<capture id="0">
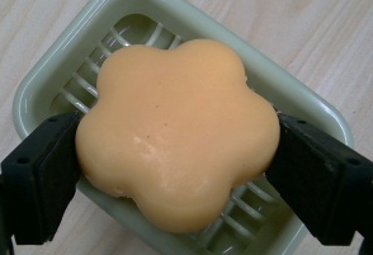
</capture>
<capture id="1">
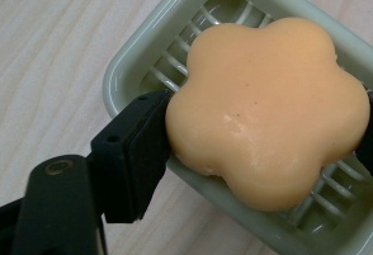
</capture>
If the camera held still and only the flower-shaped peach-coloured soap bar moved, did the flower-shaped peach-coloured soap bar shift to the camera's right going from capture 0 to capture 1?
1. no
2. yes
2
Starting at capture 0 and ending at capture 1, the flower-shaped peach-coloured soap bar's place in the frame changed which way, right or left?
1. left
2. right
2
